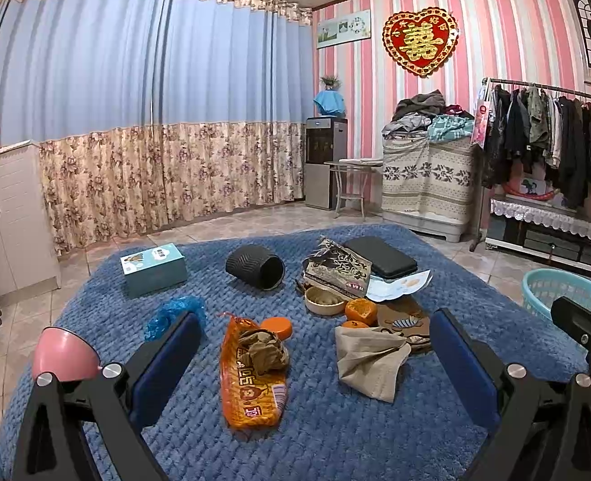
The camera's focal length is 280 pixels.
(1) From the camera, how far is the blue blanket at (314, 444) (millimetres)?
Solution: 188 millimetres.
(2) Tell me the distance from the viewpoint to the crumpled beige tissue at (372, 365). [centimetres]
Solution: 25.2 centimetres.
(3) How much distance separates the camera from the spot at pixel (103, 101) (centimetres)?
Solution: 168.4 centimetres.
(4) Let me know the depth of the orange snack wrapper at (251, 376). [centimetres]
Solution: 26.7 centimetres.
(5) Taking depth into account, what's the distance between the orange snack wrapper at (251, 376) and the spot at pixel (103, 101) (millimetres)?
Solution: 2452 millimetres.
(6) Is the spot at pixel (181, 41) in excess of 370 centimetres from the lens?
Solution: No.
